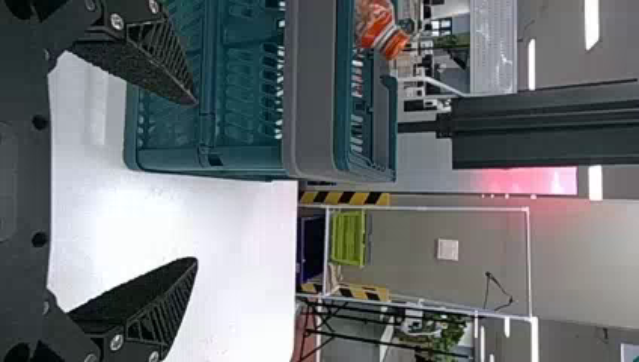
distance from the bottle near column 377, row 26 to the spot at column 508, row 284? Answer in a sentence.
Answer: Going straight from the bottle near column 377, row 26 to the spot at column 508, row 284 covers 2.05 m.
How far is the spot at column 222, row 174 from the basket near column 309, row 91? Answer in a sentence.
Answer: As the crow flies, the spot at column 222, row 174 to the basket near column 309, row 91 is 0.24 m.
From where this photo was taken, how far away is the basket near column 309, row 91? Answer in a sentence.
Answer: The depth at the basket near column 309, row 91 is 0.27 m.
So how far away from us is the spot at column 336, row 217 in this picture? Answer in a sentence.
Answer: The image puts the spot at column 336, row 217 at a depth of 2.01 m.
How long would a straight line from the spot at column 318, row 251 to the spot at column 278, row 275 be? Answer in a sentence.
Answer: The estimated distance from the spot at column 278, row 275 to the spot at column 318, row 251 is 1.47 m.
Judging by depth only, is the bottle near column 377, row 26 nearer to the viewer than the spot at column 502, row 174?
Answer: yep
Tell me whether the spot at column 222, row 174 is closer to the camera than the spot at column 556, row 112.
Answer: yep
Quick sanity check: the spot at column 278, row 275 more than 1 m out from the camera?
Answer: nope
